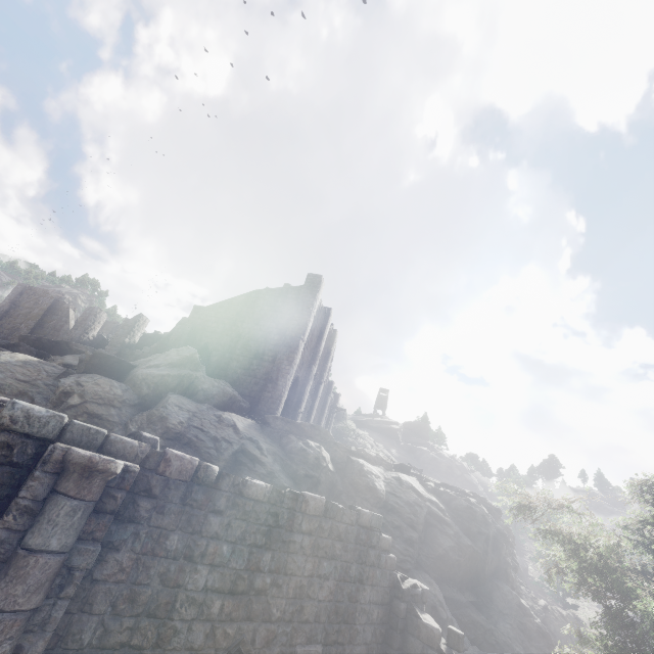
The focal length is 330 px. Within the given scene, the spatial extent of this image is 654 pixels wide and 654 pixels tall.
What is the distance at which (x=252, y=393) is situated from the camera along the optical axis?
23.7 meters

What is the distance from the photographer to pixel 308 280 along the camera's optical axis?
89.9ft

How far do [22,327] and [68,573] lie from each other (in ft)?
115

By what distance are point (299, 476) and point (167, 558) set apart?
1122 centimetres

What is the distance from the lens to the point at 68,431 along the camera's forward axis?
5.07 m

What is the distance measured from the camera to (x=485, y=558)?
18.5 m

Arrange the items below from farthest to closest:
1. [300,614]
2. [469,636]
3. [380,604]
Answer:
[469,636] > [380,604] > [300,614]

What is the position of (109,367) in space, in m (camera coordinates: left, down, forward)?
(12.72, 2.36, 19.16)

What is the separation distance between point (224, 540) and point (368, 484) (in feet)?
39.8

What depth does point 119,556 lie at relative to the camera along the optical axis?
17.6 ft

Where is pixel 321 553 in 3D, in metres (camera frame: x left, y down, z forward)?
(0.14, 5.50, 7.95)

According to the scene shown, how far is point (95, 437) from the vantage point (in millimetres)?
5273

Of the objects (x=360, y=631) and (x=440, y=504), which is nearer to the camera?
(x=360, y=631)

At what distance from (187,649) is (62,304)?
34658 millimetres

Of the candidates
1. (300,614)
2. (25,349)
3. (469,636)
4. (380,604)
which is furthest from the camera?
(25,349)

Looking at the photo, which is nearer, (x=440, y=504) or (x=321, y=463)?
(x=321, y=463)

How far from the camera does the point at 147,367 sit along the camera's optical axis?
19047 millimetres

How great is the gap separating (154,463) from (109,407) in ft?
39.8

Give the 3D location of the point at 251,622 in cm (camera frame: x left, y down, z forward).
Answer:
(152, 597, 660)

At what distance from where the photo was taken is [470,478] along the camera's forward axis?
6538 centimetres

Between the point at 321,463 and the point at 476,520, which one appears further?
the point at 476,520

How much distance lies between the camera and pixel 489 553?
1872 cm

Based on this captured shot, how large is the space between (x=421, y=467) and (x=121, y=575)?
7210cm
